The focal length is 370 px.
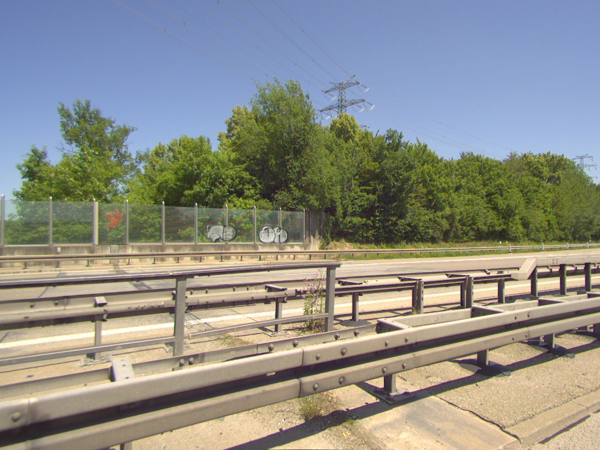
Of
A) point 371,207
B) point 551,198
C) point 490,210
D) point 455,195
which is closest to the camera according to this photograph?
point 371,207

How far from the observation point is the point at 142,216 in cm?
2569

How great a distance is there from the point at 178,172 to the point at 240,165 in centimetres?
473

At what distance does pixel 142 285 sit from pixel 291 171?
20.5 meters

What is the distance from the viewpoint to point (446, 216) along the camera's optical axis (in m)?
42.2

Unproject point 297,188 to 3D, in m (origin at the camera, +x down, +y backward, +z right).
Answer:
(-2.81, -29.36, -0.18)

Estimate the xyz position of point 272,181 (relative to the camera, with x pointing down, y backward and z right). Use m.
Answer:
(-3.32, -29.18, -2.17)

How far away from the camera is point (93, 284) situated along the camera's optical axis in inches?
453

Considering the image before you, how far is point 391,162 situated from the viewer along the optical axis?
34.4m

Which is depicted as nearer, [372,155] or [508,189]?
[372,155]

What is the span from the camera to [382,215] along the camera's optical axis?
35.2 m

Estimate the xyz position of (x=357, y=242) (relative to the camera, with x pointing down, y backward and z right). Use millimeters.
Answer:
(1592, -34185, 5403)

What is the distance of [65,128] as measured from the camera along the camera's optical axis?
37348 millimetres

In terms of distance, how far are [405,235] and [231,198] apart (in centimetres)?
1969

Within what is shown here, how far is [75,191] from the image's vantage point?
24.0 m

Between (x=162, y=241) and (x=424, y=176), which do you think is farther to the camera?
(x=424, y=176)

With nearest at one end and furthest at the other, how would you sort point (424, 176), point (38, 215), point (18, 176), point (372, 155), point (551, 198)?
point (38, 215), point (18, 176), point (372, 155), point (424, 176), point (551, 198)

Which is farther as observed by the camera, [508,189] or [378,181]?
[508,189]

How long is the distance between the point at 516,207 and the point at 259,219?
39.4m

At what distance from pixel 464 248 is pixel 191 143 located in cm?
2766

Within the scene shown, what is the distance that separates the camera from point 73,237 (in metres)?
20.4

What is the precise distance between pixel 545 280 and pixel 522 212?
5051 cm

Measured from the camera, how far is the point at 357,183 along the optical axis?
1466 inches
